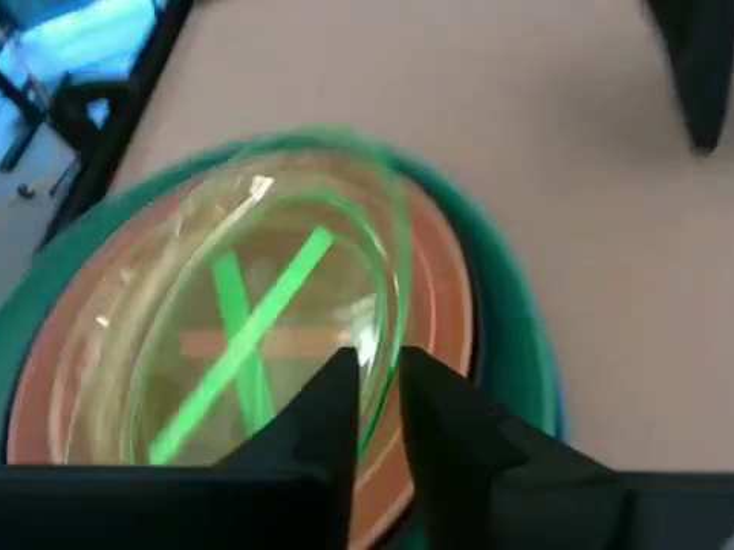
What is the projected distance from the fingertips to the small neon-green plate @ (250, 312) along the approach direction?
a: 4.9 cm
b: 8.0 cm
b: 8.0 cm
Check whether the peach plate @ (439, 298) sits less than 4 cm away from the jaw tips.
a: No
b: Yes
a: No
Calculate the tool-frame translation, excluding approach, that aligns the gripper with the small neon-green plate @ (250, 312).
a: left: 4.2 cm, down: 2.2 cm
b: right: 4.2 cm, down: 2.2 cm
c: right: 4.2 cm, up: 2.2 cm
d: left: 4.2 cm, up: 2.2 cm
a: left: 4.2 cm, down: 2.2 cm
